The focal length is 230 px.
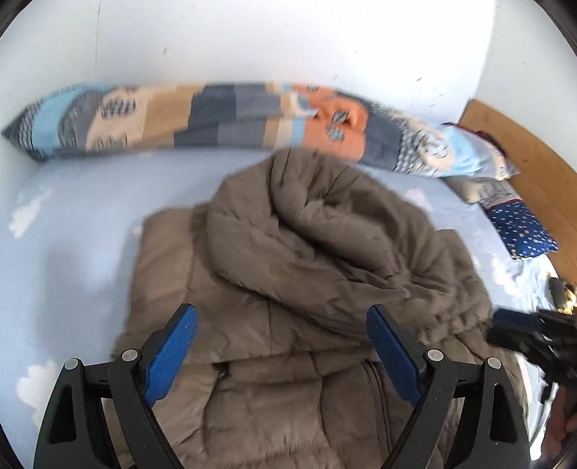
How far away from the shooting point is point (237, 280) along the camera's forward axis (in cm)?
17.7

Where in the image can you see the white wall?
(246, 35)

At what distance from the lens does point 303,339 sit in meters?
0.17

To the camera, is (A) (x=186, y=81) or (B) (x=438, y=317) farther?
(A) (x=186, y=81)

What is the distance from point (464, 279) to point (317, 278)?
209 mm

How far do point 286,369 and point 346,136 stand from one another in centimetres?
55.8

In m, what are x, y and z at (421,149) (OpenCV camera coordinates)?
(0.394, -0.254, 0.576)

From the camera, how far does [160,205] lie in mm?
349

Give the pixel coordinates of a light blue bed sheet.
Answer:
(76, 236)

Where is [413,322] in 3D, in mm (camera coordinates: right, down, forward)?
(112, 77, 177)

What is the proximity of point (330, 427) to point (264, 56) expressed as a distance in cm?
106.7

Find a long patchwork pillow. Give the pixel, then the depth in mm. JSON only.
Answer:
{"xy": [208, 118], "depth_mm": 479}

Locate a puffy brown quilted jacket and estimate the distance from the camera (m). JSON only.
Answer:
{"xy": [303, 236], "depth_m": 0.205}

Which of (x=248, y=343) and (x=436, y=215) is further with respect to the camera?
(x=436, y=215)

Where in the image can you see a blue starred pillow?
[522,228]

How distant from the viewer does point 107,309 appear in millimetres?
203

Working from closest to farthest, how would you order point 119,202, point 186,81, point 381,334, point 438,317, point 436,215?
1. point 381,334
2. point 438,317
3. point 119,202
4. point 436,215
5. point 186,81

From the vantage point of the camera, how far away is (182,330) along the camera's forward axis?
0.300 feet

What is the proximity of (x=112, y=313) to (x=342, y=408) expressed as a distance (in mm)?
263

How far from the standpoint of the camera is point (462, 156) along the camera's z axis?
565mm

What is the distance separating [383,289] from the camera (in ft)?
0.58

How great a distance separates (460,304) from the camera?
0.703 feet

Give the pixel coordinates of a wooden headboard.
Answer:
(529,160)
